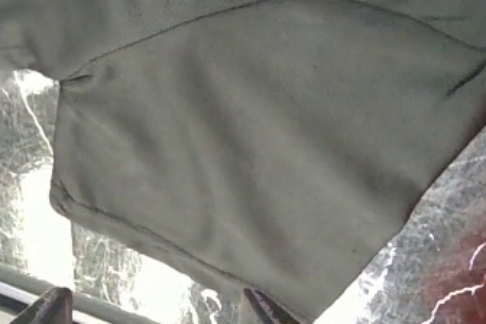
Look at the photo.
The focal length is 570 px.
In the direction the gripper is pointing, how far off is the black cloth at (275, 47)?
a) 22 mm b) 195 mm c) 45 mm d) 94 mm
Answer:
d)
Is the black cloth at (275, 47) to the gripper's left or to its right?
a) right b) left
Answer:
a)
